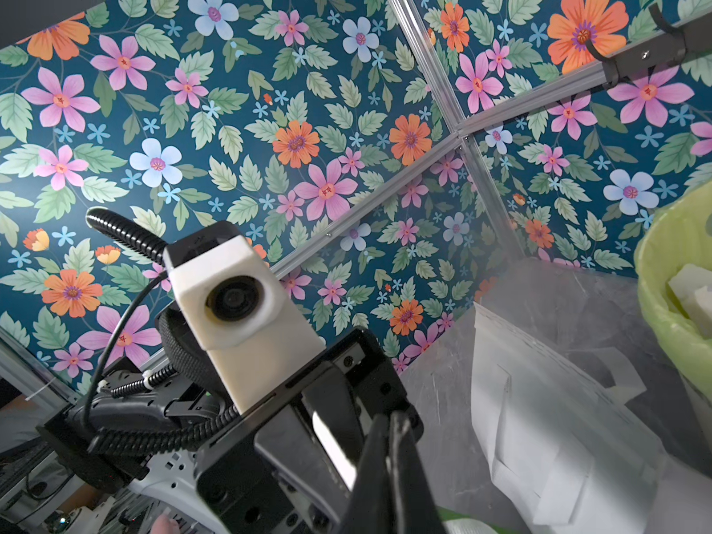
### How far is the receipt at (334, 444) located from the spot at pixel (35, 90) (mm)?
788 mm.

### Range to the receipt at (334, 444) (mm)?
115 mm.

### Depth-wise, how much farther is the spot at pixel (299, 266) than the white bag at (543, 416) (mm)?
441 mm.

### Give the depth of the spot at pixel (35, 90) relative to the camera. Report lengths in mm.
565 mm.

